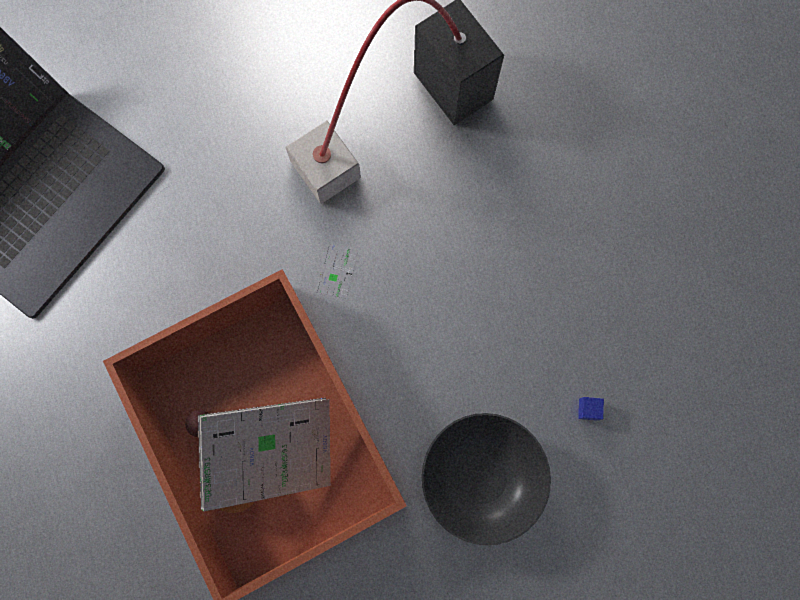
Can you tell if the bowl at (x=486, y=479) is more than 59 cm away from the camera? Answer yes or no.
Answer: yes
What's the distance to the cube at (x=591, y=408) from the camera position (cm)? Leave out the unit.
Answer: 131
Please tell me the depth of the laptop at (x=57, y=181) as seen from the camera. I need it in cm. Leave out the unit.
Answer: 141
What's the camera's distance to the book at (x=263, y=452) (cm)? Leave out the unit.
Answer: 123
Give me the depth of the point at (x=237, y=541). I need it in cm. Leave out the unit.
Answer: 129
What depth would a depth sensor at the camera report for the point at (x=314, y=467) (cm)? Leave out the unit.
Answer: 128
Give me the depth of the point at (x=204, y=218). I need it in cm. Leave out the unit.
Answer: 141
